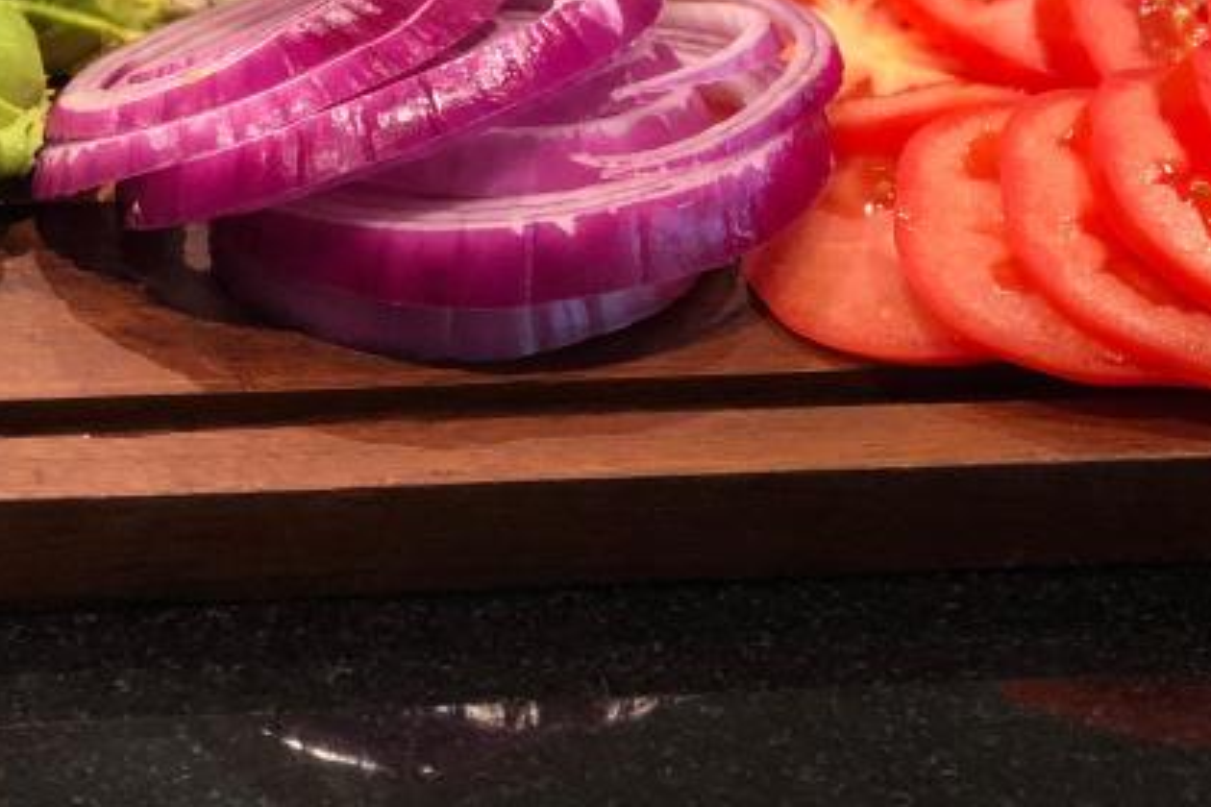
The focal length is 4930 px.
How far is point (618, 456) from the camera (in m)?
0.76
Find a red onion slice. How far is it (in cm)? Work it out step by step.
Position in the image: (583, 220)
Opposite edges: (232, 260), (826, 122)
Size in the image = sqrt((826 - 232)^2 + (260 - 122)^2) = 610 px
True size ≈ 9.6 cm
Depth = focal length * true size / size in the image = 4930 * 9.6 / 610 = 77.6 cm
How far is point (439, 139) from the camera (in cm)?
76.6
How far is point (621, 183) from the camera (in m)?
0.78
